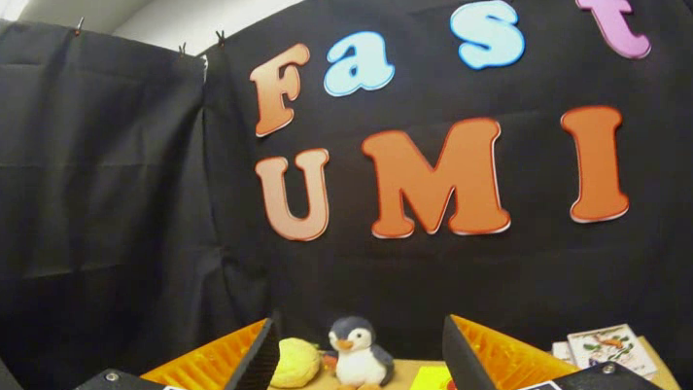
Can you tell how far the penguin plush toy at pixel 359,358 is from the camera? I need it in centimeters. 59.9 centimeters.
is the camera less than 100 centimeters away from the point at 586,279 Yep.
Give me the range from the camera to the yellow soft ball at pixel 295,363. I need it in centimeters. 62.0 centimeters.
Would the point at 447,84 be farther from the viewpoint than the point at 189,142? Nope.
